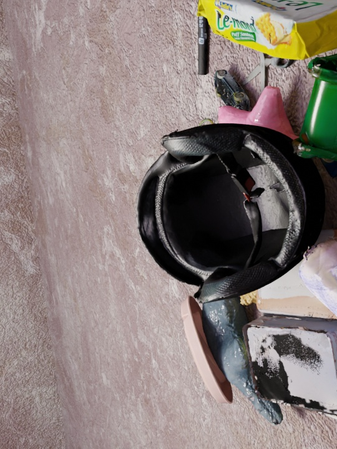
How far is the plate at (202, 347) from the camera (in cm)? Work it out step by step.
Opposite edges: (183, 300), (224, 403)
Physical size ≈ 22.2 cm
Size in pixels = √((224 − 183)² + (403 − 300)²) = 111 px
Focal length ≈ 570 px
Depth = focal length × physical size / size in pixels = 570 × 22.2 / 111 = 114.0 cm
